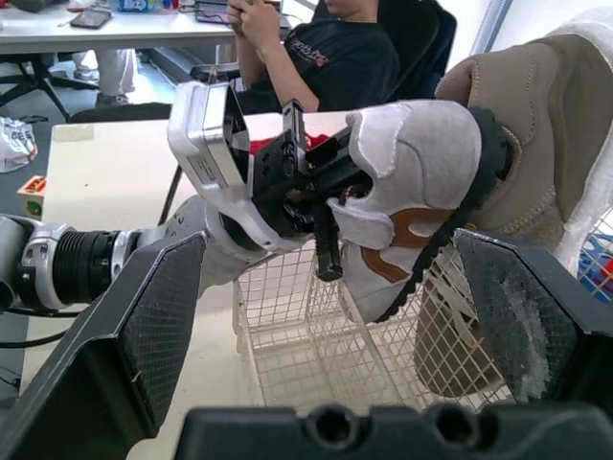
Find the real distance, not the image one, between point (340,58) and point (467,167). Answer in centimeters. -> Approx. 86.6 cm.
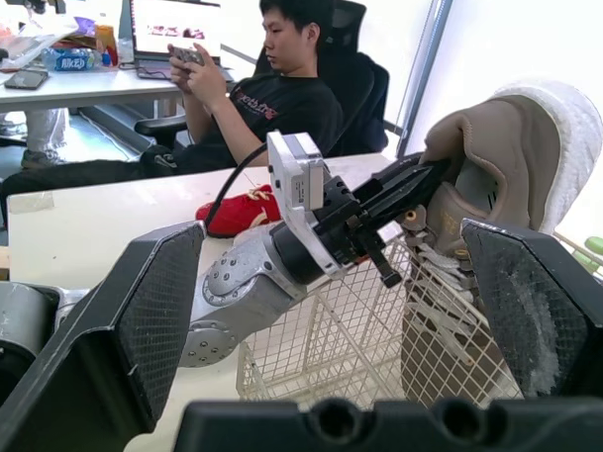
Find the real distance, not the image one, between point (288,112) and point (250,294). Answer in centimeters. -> Approx. 82.3 cm.
